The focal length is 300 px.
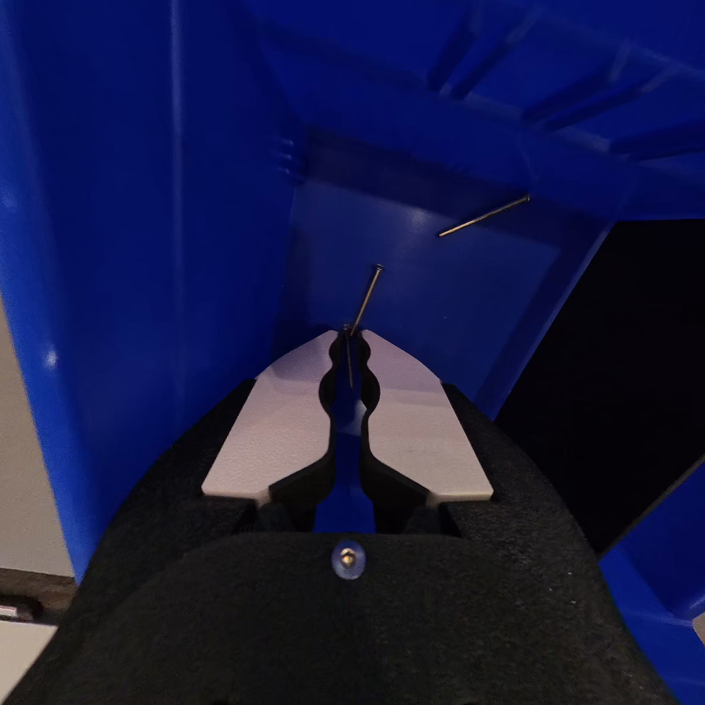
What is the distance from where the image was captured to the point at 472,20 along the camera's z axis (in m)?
0.044

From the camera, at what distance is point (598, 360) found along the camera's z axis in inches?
4.48

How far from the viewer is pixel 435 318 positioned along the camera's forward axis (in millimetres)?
144

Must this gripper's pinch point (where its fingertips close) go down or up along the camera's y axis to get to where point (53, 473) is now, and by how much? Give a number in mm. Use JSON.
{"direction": "down", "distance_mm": 27}

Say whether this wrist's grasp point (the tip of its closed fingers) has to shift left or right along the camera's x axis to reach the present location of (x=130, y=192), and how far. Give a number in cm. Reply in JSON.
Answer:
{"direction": "left", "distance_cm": 3.1}

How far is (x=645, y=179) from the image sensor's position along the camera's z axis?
0.258ft

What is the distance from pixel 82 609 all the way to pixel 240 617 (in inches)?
1.04

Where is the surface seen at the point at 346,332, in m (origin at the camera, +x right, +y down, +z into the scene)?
(-0.003, -0.010, 0.144)

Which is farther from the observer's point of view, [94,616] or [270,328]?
[270,328]

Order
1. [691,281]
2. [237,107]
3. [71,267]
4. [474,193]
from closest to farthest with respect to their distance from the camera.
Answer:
[71,267]
[237,107]
[691,281]
[474,193]

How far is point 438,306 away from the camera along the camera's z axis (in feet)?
0.463

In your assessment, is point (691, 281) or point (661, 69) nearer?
point (661, 69)

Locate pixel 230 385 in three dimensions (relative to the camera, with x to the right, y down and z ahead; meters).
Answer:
(-0.043, 0.011, 0.103)

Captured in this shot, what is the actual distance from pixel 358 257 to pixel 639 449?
0.393 ft

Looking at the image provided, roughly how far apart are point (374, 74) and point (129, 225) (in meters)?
0.060

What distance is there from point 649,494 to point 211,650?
117 millimetres

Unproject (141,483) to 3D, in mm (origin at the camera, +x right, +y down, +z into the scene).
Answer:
(-46, 28, 64)

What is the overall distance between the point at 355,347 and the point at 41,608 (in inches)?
110.26

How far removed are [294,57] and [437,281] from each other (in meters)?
0.093

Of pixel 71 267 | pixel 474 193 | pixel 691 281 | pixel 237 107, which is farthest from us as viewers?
pixel 474 193

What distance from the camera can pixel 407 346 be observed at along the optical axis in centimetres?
15.0

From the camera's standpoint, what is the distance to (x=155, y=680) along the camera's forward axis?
0.123 feet

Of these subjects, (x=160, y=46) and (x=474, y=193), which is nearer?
(x=160, y=46)

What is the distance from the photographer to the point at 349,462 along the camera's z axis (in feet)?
0.609

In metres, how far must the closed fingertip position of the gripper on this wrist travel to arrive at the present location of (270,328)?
0.038

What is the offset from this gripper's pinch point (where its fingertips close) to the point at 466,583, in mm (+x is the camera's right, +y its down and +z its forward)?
(19, 45, -97)

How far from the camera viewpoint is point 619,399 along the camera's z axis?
0.103 meters
